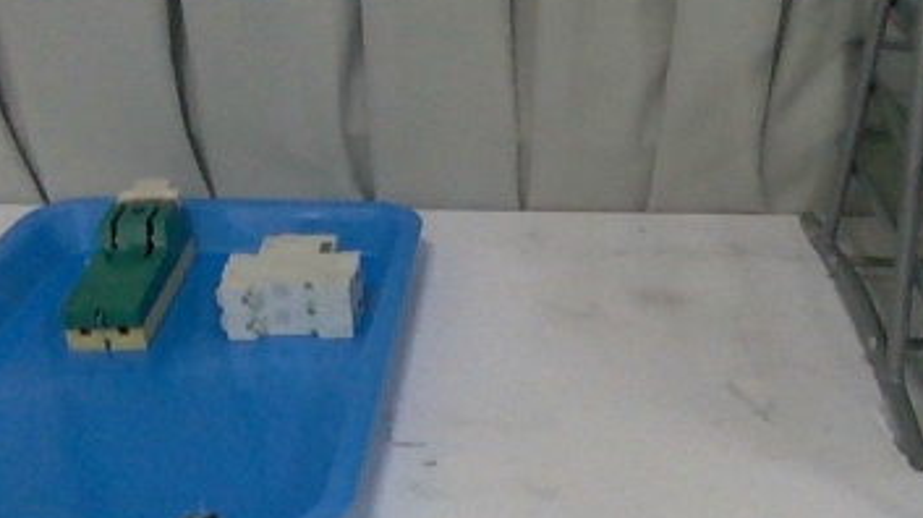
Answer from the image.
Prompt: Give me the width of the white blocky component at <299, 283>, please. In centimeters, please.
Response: about 8.0cm

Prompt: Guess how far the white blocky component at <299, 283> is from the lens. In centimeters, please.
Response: about 59.3cm

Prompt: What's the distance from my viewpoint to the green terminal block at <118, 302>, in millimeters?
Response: about 592mm

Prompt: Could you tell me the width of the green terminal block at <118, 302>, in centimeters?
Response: about 5.2cm

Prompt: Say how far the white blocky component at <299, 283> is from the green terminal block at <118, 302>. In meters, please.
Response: about 0.103m

